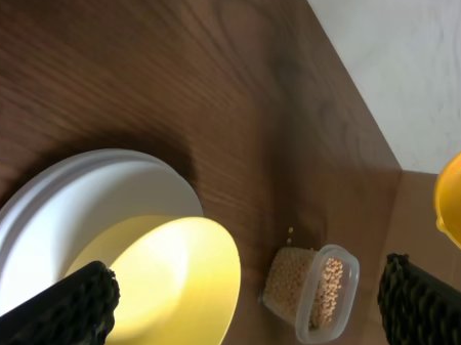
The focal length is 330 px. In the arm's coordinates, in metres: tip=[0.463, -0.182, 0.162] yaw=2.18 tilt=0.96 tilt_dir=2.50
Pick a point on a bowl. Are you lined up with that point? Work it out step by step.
Bowl: at (170, 274)
Spot straight below the gripper: (31, 190)
Offset right in the picture ≈ 0.076 m
Offset up in the picture ≈ -0.078 m
Picture right, in the arm's axes = (cos(yaw), sin(yaw)) = (cos(2.18), sin(2.18)) = (-0.572, 0.820)
Picture up, in the arm's axes = (-sin(yaw), cos(yaw)) = (-0.820, -0.572)
Move = offset right · picture right + offset up · picture up = 0.076 · (-0.572, 0.820) + (-0.078) · (-0.820, -0.572) = (0.020, 0.107) m
New position = tip + move = (0.463, -0.182) + (0.020, 0.107) = (0.483, -0.075) m
Length of the move = √(0.020² + 0.107²) = 0.109 m
Lined up (within 0.02 m)? 0.109 ≥ 0.02, so no
